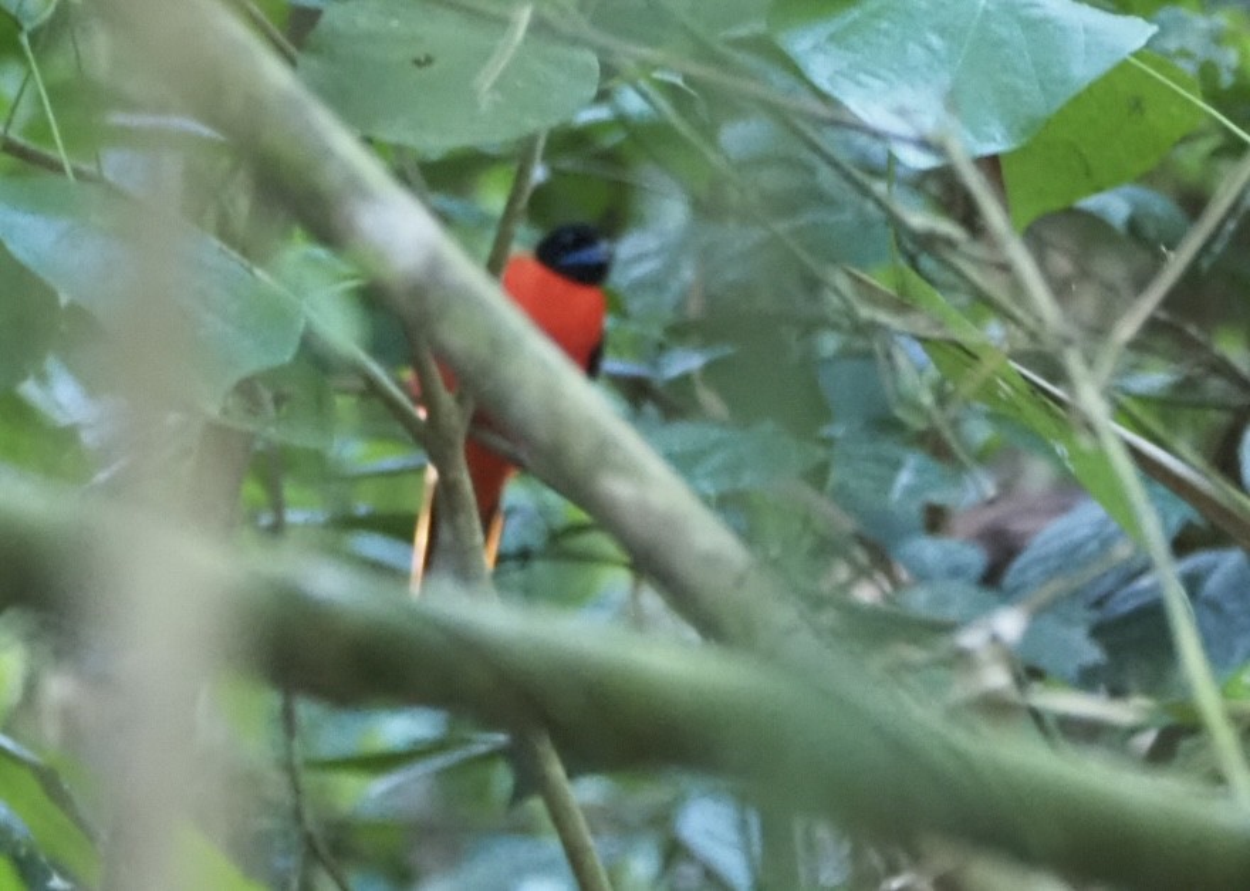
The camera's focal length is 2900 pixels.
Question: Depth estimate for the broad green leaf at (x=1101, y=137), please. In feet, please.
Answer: Around 4.2 feet.

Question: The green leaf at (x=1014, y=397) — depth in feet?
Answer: 4.0 feet, roughly.

